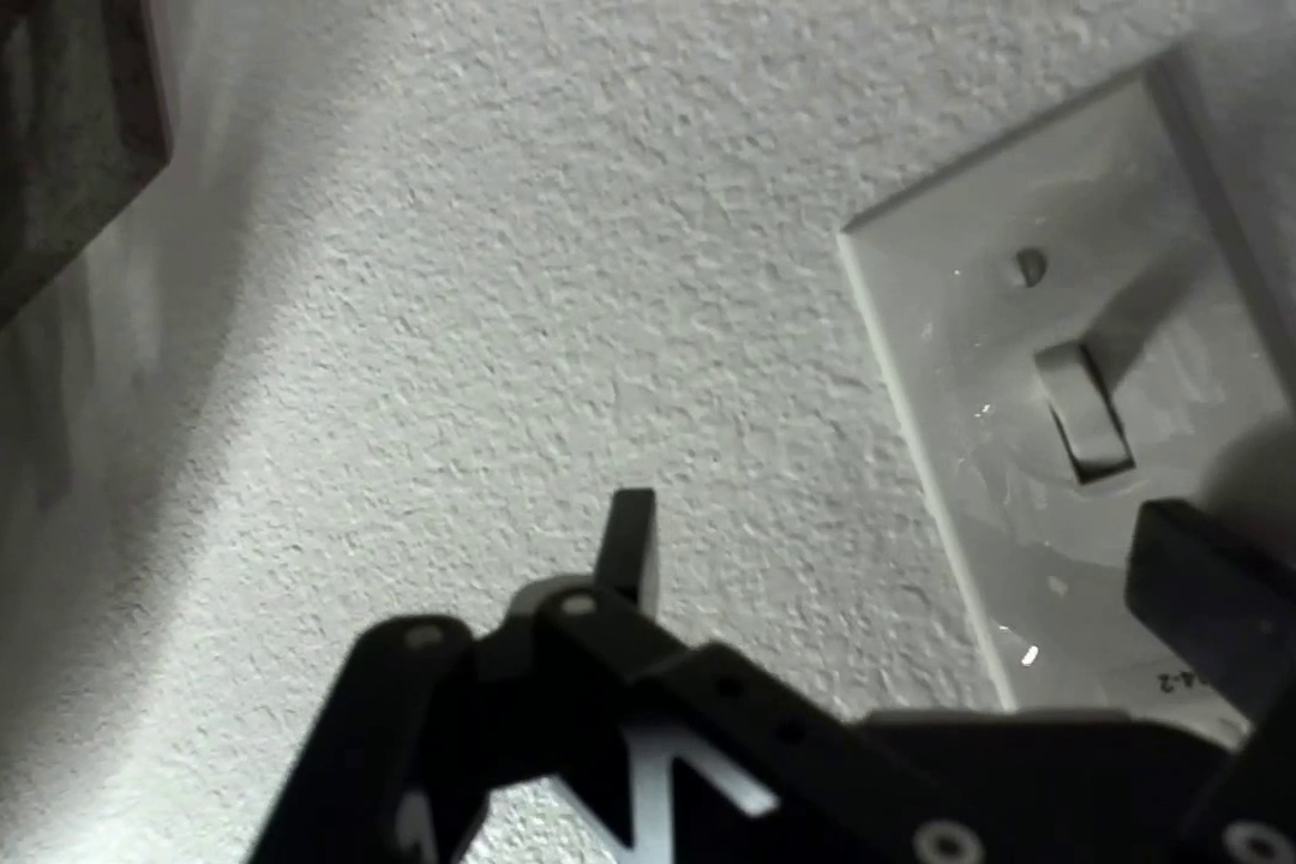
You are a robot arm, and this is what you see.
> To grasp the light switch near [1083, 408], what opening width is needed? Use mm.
~10 millimetres
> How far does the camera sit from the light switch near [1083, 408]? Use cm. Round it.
~16 centimetres
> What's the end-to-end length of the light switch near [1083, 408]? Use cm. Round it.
~3 centimetres
